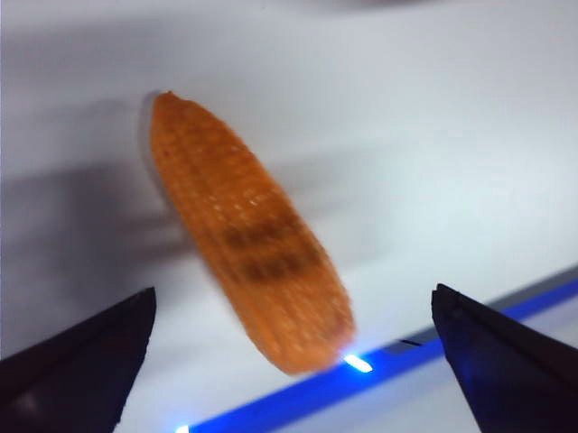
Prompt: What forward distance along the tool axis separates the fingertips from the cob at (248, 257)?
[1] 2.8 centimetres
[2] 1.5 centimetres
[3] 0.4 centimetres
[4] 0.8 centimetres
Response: [1] 2.8 centimetres

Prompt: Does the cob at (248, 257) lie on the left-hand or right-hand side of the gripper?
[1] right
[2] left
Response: [2] left

